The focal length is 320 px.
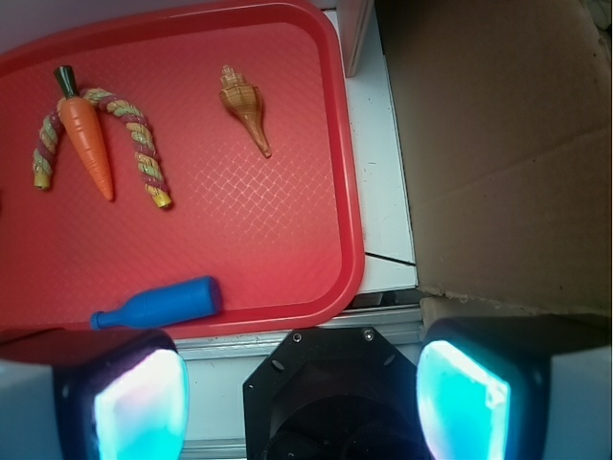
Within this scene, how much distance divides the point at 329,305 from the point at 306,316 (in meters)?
0.023

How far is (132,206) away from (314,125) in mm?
186

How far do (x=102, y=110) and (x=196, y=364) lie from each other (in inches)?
10.12

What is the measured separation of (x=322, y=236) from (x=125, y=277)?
0.604ft

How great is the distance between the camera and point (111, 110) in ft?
0.947

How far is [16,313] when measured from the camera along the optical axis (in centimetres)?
28.4

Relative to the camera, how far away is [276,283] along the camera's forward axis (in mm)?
285

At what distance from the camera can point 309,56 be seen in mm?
300

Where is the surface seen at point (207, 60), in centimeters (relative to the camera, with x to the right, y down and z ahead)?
(-8.1, -16.8, 29.8)

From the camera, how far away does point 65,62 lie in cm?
30.0

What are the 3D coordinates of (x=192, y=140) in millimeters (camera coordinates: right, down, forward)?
(-92, -88, 293)

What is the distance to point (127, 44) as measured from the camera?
0.983ft

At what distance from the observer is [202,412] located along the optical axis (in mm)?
279

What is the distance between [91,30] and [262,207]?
0.250m

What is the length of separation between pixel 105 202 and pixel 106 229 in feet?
0.083

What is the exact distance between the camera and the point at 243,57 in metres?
0.299

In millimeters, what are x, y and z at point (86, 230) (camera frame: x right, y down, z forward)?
(-192, -4, 288)

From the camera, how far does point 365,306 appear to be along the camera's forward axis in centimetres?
28.5
